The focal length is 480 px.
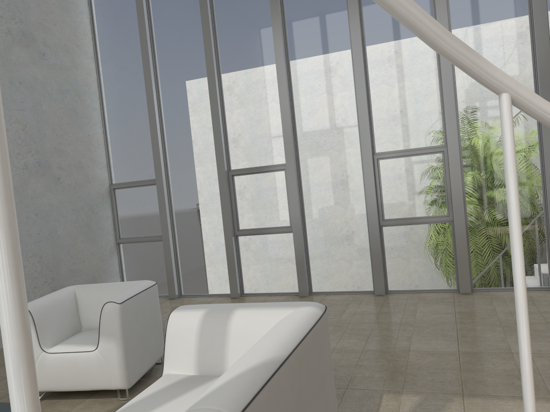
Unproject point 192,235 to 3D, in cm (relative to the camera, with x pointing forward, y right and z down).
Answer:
(633, -110, 39)

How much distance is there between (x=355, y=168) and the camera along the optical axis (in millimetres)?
5553

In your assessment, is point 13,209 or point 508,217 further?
point 508,217

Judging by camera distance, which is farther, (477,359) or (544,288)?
(544,288)

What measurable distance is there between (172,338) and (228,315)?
0.37 m

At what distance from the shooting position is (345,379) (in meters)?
3.27

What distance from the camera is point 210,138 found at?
6.14 m

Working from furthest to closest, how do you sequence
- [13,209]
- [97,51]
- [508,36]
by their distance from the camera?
[97,51]
[508,36]
[13,209]

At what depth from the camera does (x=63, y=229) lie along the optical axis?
5787 millimetres

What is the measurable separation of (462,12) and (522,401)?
398cm

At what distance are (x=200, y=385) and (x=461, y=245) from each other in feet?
11.9

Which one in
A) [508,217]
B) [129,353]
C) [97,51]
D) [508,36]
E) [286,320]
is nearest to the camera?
[508,217]

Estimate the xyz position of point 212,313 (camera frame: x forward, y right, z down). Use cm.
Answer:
(270, -35, 61)

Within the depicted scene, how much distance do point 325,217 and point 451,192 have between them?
145 cm

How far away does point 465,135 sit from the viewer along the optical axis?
513 centimetres

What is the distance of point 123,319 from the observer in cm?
327

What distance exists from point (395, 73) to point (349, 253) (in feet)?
6.96

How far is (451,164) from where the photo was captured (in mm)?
5095

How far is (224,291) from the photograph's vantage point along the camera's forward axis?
6236 millimetres

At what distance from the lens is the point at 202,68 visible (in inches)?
240

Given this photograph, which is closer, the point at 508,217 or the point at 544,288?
the point at 508,217

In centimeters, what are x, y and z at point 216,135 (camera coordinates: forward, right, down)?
(598, -74, -89)

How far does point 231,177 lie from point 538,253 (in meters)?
3.58
